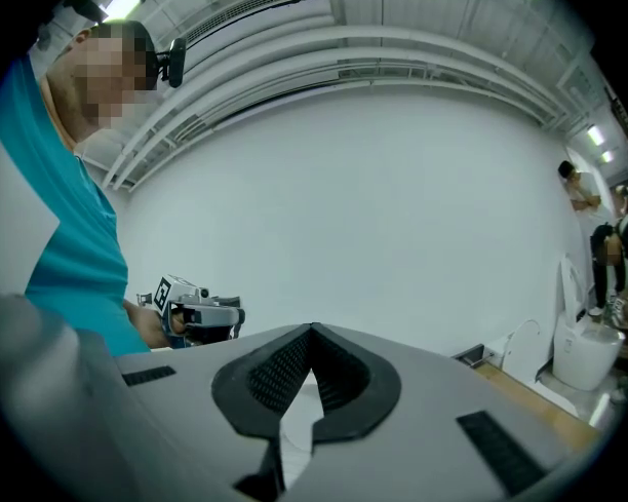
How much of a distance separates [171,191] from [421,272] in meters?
2.105

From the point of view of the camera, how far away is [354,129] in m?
0.811

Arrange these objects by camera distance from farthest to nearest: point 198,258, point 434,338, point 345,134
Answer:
point 198,258 > point 345,134 > point 434,338

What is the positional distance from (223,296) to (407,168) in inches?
52.46

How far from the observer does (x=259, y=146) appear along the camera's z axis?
0.933 metres

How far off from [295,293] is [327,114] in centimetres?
118.8

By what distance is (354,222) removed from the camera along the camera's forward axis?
2.462ft

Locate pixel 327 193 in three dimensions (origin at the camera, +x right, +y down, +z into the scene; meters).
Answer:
(0.074, -0.306, 0.792)

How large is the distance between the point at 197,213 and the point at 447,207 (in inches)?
64.91

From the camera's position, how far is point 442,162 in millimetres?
690

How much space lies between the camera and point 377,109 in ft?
2.652

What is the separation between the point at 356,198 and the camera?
760 millimetres

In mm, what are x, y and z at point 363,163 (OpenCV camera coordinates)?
(279, -485, 773)

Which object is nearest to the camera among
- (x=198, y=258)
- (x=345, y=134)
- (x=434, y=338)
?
(x=434, y=338)

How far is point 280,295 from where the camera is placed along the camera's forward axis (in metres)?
0.795

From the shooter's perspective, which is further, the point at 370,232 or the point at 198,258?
the point at 198,258

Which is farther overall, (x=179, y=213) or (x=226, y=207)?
(x=179, y=213)

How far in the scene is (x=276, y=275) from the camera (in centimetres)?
80.9

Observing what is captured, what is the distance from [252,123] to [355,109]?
806mm

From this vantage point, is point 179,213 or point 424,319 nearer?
point 424,319

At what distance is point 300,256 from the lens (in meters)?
0.789

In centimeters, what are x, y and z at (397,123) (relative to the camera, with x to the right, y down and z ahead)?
(55.4, -83.1, 76.8)

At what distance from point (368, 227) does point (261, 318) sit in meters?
0.758
